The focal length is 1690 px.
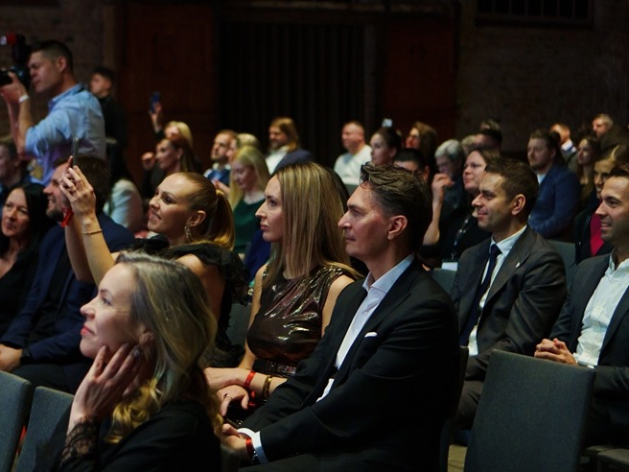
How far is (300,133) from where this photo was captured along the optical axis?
2039 cm

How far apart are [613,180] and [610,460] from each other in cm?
140

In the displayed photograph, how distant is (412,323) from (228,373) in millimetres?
1284

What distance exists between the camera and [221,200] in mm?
6502

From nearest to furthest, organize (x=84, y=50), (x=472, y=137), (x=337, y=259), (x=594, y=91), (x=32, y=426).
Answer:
(x=32, y=426), (x=337, y=259), (x=472, y=137), (x=84, y=50), (x=594, y=91)

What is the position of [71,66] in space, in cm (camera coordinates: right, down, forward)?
(-139, -97, 963)

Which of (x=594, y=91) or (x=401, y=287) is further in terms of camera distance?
(x=594, y=91)

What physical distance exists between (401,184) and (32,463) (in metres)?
1.39

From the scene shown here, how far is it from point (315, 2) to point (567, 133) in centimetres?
338

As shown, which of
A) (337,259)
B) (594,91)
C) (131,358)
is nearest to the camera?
(131,358)

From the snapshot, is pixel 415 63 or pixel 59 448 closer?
pixel 59 448

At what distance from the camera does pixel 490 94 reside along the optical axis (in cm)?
2243

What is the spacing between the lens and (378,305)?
4.99 m

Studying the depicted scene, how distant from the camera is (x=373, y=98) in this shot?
68.6 ft

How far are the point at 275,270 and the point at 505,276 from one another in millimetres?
1216

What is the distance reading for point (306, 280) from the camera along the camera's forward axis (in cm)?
591

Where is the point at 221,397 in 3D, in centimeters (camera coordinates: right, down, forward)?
(-31, 55, 570)

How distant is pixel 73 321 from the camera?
7.30m

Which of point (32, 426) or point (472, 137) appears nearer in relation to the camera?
point (32, 426)

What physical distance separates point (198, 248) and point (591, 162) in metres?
7.36

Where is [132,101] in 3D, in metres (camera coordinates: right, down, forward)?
(-1.97, -1.46, 18.25)

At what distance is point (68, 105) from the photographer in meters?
9.24

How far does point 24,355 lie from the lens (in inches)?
289
